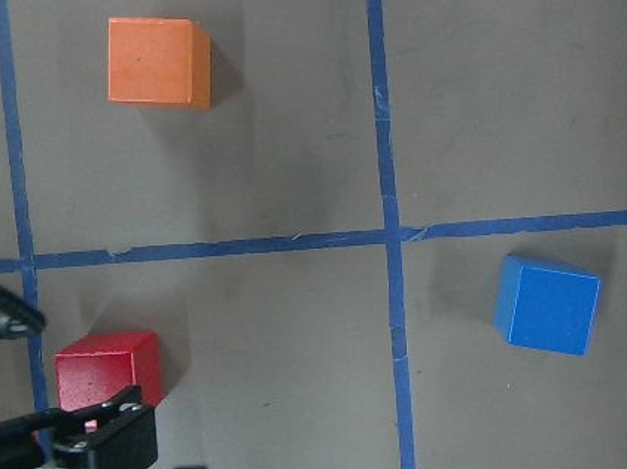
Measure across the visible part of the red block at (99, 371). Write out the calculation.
Real size ~ 6.2 cm
Edges: (56, 375), (159, 367)
Size in pixels = sqrt((159 - 56)**2 + (375 - 367)**2) = 103 px
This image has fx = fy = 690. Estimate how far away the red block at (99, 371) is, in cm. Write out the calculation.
Depth = focal length * real size / size in pixels = 690 * 6.2 / 103 = 41.5 cm
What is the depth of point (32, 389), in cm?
47.2
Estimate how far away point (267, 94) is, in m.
0.45
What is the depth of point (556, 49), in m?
0.45
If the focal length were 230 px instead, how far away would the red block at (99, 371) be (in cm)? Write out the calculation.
Depth = focal length * real size / size in pixels = 230 * 6.2 / 103 = 13.8 cm
